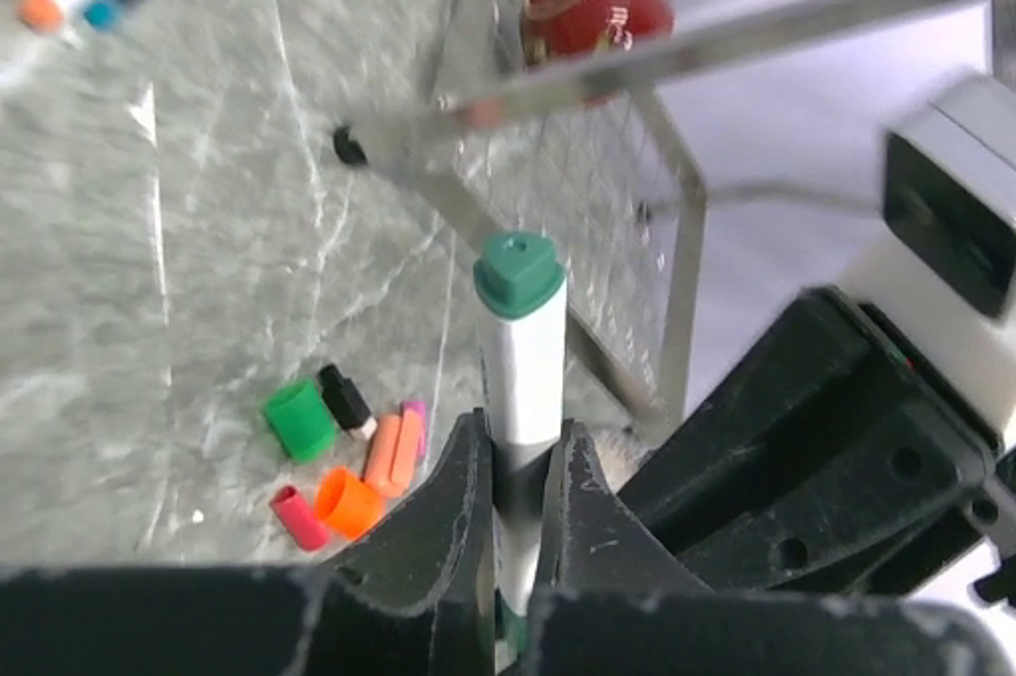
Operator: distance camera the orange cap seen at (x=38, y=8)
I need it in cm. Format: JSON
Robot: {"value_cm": 26.6}
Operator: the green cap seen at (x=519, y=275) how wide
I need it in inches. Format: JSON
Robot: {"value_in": 0.5}
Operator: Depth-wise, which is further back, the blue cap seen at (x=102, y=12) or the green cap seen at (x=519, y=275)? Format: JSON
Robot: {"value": "blue cap"}
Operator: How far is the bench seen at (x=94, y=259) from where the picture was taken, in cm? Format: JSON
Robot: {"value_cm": 28.0}
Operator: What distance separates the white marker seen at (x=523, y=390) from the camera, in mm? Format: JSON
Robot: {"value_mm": 114}
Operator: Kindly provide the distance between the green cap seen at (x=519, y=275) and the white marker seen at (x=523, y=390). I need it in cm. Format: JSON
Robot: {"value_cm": 2.1}
